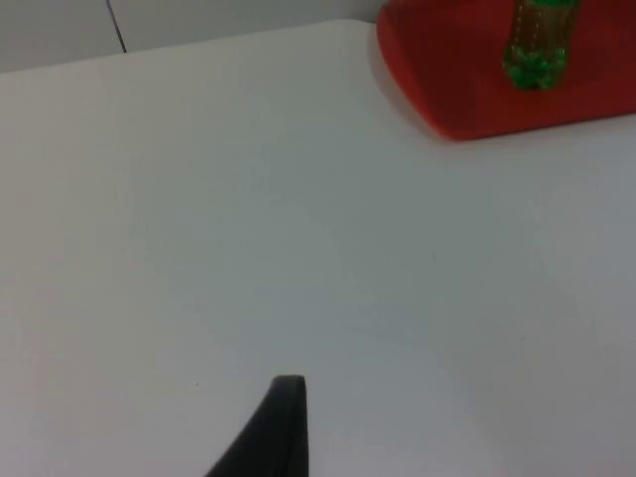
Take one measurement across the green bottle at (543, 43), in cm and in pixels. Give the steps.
Real size ≈ 5.7 cm
Edges: (510, 36), (567, 48)
Apparent size = √((567 − 510)² + (48 − 36)²) = 58 px
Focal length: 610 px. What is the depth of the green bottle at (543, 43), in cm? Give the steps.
Depth = focal length × real size ÷ apparent size = 610 × 5.7 ÷ 58 = 59.9 cm
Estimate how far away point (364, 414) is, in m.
0.424
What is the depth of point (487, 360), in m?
0.447
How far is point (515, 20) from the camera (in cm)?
59.9
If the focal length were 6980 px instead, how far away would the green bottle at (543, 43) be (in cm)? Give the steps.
Depth = focal length × real size ÷ apparent size = 6980 × 5.7 ÷ 58 = 686.0 cm
